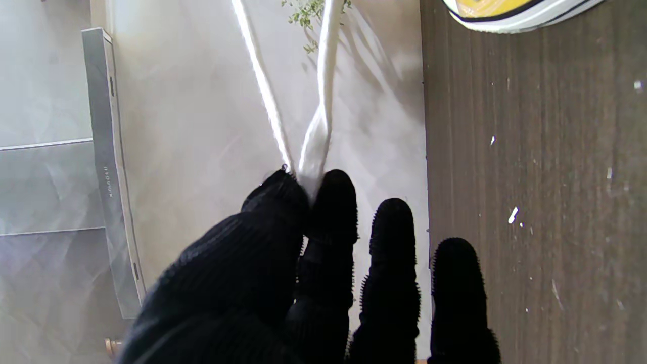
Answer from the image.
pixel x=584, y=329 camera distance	134 millimetres
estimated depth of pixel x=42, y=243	461 millimetres
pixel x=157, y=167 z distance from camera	444 millimetres
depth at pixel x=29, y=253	464 millimetres
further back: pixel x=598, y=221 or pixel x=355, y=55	pixel x=355, y=55
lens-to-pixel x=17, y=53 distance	440 millimetres
